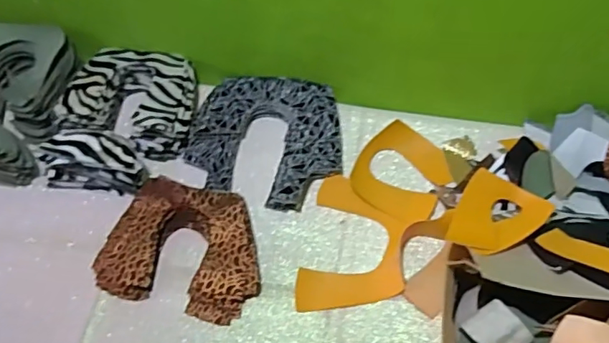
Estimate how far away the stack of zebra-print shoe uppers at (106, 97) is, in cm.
70.7
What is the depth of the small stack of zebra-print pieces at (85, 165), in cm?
64.9
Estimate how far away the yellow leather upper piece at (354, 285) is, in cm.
63.1
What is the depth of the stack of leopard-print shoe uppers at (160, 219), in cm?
61.4
